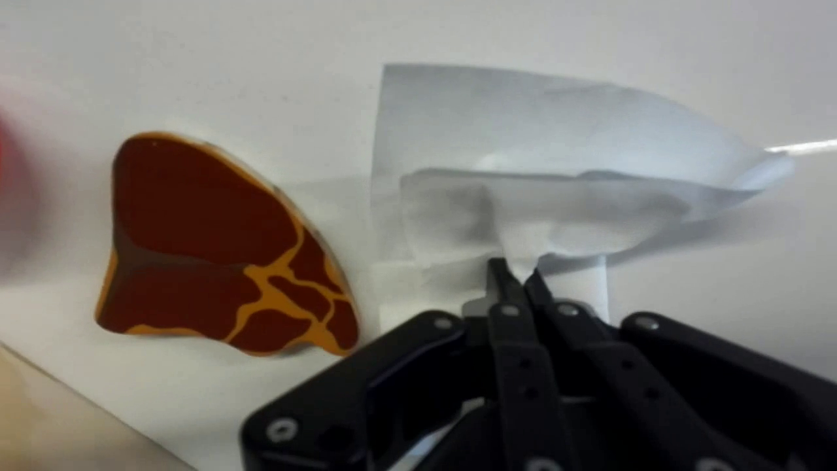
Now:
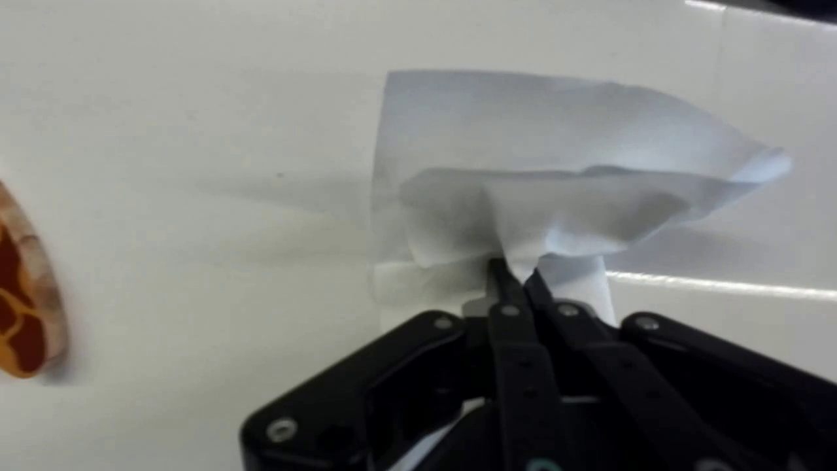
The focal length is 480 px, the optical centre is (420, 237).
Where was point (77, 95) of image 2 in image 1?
[321, 92]
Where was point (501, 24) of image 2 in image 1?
out of view
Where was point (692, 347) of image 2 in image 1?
on the gripper
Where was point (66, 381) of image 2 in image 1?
hidden
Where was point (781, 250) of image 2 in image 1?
out of view
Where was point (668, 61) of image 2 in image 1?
out of view
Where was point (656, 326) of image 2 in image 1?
on the gripper
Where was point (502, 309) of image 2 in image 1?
on the gripper
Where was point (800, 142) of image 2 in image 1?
out of view
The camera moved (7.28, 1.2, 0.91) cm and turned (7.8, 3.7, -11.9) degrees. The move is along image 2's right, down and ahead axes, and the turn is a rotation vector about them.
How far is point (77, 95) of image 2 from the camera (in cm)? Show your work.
In image 1: (321, 92)
Lens distortion: small
Corrected for the turn = (321, 92) rotated by (-7.8, -3.7, 11.9) degrees = (317, 139)
Disparity in x = 317 - 77 = 240 px
Pixels from centre = 317 - 420 = -103 px
Depth = (focal length * move right - pixels from centre * move ahead) / disparity = (480 * 7.28 - (-103) * 0.91) / 240 = (3494.4 - (-93.73)) / 240 = 3588.13 / 240 = 15.0 cm
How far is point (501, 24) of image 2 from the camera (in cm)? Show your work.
In image 1: out of view, so can't triangulate
Estimated depth ~ 16.8 cm
